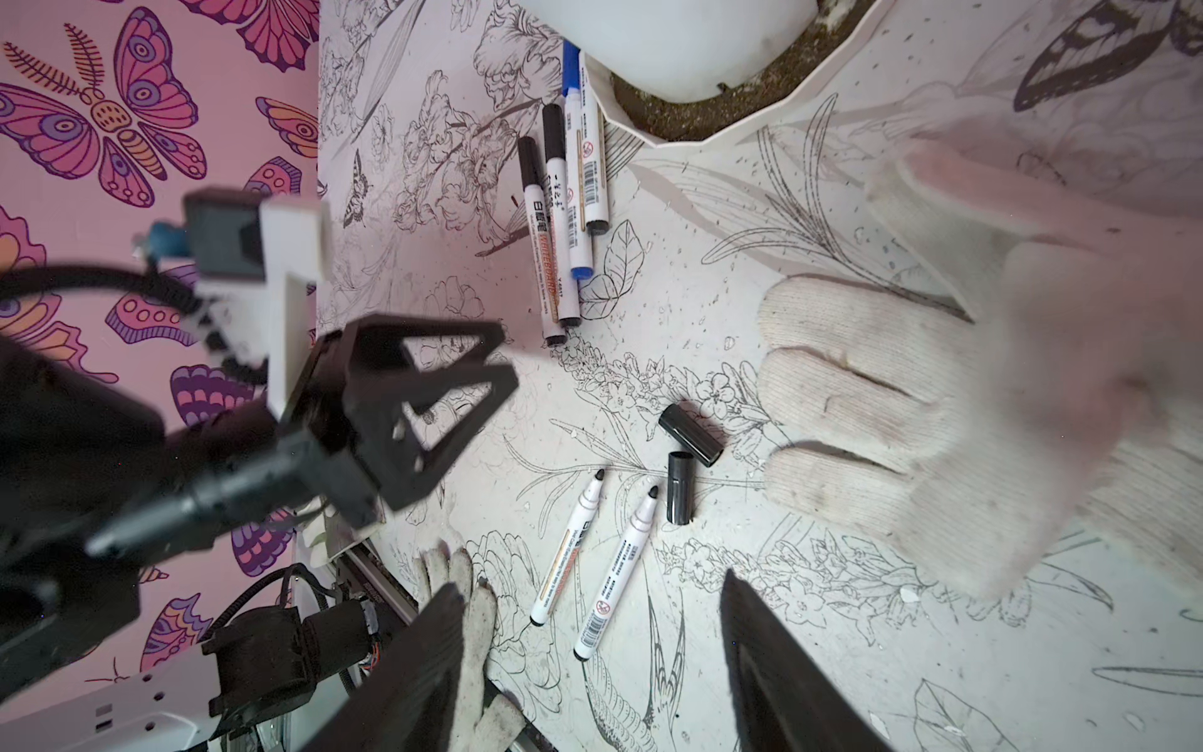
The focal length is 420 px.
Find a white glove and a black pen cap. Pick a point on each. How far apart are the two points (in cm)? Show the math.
White glove: pixel (478, 727), depth ~ 35.3 cm
Black pen cap: pixel (678, 424), depth ~ 22.0 cm
Difference across the image ~ 28.9 cm
Depth difference = 35.3 - 22.0 = 13.3 cm
Total distance = sqrt(difference across the image**2 + depth difference**2) = sqrt(28.9**2 + 13.3**2) = 31.8 cm
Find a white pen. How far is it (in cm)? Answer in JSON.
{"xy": [586, 505], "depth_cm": 26.4}
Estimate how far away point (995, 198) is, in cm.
14.2
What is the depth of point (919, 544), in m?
0.149
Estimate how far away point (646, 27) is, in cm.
15.9
